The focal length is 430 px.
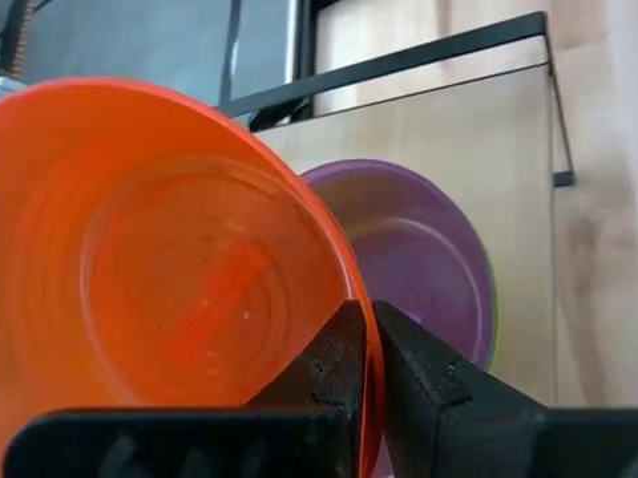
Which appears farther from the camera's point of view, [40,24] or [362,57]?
[40,24]

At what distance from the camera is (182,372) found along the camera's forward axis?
0.150 meters

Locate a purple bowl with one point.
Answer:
(423,259)

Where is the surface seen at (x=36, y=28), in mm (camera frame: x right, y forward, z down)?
(-2144, 3301, -1600)

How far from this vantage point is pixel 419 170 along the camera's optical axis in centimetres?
21.8

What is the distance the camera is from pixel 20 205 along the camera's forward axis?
139 mm

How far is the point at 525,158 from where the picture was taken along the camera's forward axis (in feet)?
0.628

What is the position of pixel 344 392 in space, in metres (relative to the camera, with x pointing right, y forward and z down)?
(0.004, 0.061, 0.022)

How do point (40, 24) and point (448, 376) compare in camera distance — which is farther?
point (40, 24)

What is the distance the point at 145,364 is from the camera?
6.02 inches

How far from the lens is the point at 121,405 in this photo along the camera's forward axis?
0.150 meters

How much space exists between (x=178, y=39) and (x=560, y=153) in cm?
225.4

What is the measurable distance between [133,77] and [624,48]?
245.9 cm

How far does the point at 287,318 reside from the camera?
137 millimetres

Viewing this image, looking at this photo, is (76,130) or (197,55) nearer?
(76,130)

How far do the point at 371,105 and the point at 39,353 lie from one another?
0.197 m

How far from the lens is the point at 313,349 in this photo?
76 millimetres

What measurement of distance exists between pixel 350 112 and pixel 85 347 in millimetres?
182
